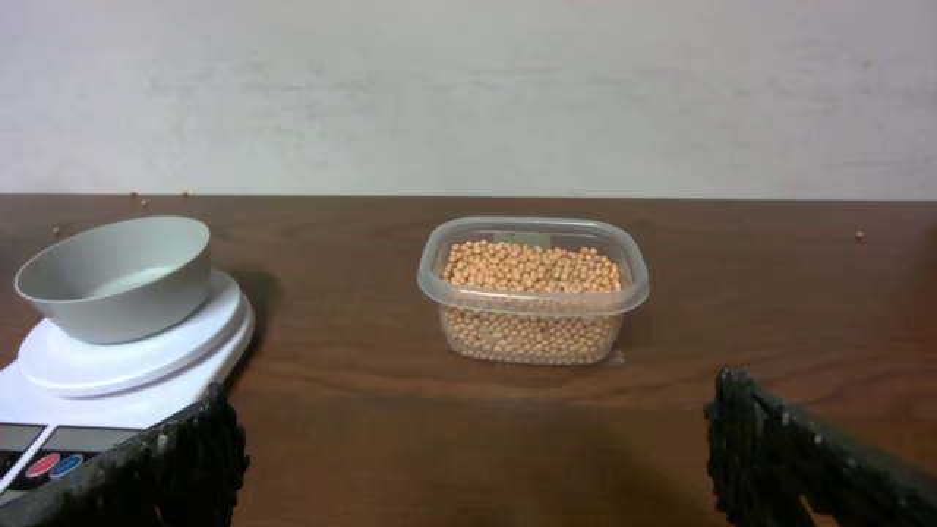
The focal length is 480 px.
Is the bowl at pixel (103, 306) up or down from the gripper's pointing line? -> Down
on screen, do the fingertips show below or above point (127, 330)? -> Below
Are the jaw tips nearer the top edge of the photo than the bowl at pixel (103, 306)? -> No
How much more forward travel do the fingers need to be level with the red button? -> 12.0 cm
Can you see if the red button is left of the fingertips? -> Yes
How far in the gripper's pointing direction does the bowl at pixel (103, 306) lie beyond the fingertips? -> 18.1 cm
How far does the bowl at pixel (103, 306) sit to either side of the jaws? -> 22.6 cm to the left
